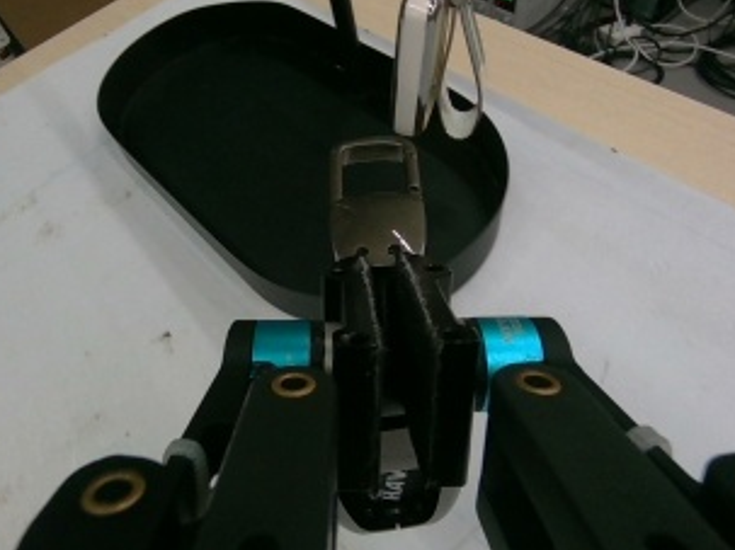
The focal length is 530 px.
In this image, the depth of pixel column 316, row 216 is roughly 29.5 cm.
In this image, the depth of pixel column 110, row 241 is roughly 30.8 cm.
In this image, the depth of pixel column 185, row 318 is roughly 27.1 cm.
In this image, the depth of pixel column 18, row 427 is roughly 24.6 cm.
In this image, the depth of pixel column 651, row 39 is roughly 128.8 cm.
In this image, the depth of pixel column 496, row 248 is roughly 27.4 cm.
